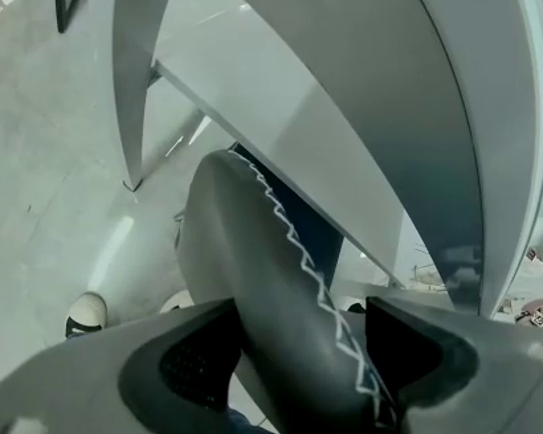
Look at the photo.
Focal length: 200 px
### Say whether pixel (135, 249) is located less than 500 mm from the camera that shot this.
A) No
B) Yes
A

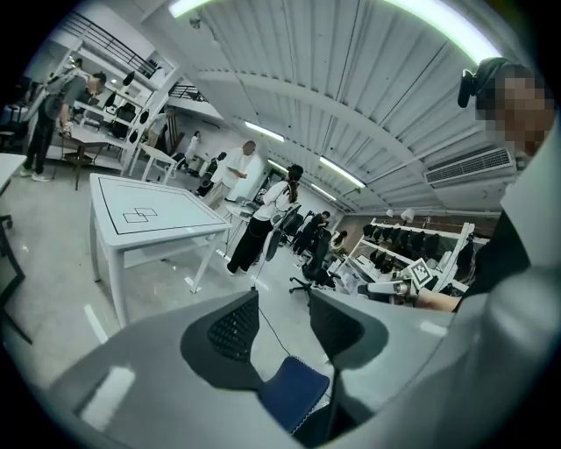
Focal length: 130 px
### Say whether pixel (252, 247) is located less than 2000 mm from the camera that shot this.
A) No
B) Yes
B

